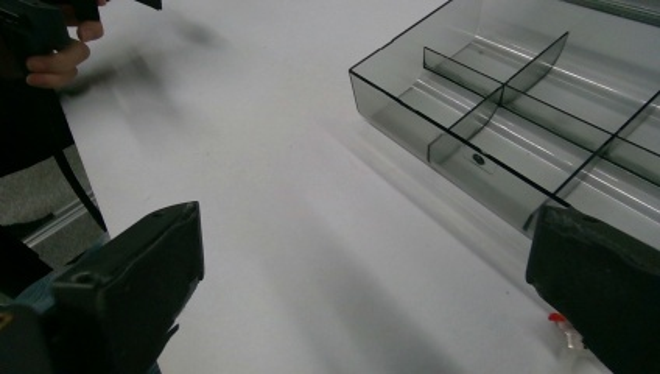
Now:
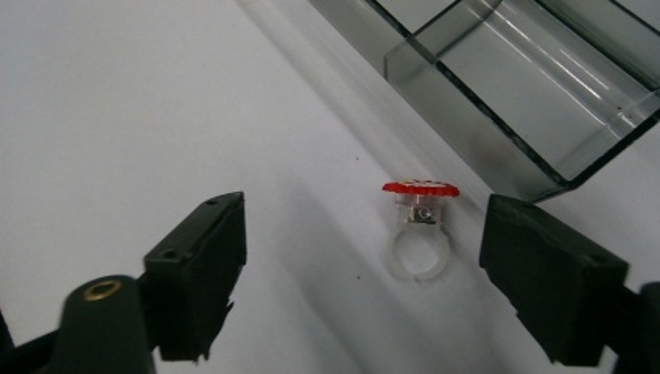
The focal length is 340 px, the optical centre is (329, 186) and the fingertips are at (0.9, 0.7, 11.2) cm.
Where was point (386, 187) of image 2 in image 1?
[554, 317]
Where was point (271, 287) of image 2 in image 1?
out of view
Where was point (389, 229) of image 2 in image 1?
[559, 358]
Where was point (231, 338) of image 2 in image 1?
out of view
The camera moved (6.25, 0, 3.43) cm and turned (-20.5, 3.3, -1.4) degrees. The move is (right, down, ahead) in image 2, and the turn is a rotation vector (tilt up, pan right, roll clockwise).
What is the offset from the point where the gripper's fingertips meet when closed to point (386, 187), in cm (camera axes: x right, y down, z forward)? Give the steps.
In image 1: (554, 317)
Lens distortion: small
Without the rotation = (554, 317) rotated by (20.5, -3.3, 1.4) degrees = (511, 192)
Shift in x = 511 − 386 = 125 px
Pixels from centre = 511 − 329 = 182 px
Depth = (focal length × move right − pixels from centre × move ahead) ÷ shift = (340 × 6.25 − 182 × 3.43) ÷ 125 = (2125 − 624.26) ÷ 125 = 1500.74 ÷ 125 = 12.0 cm
Right of the camera = (x − centre x) × depth ÷ focal length = (386 − 329) × 12.0 ÷ 340 = 2.0 cm
Down from the camera = (y − centre y) × depth ÷ focal length = (187 − 186) × 12.0 ÷ 340 = 0.0 cm
From the fingertips = (right, down, depth) − fingertips = (2.0, 0.0, 12.0) − (0.9, 0.7, 11.2) = (1.1, -0.7, 0.8) cm
If I closed now, would that point be between the fingertips? maybe
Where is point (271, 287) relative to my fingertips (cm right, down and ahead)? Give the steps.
In image 1: out of view, so can't triangulate
Depth ≈ 12.1 cm
Right of the camera = (x − centre x) × depth ÷ focal length = (271 − 329) × 12.1 ÷ 340 = -2.1 cm
Down from the camera = (y − centre y) × depth ÷ focal length = (287 − 186) × 12.1 ÷ 340 = 3.6 cm
From the fingertips = (right, down, depth) − fingertips = (-2.1, 3.6, 12.1) − (0.9, 0.7, 11.2) = (-3.0, 2.9, 0.9) cm
If I closed now, would that point be between the fingertips? no
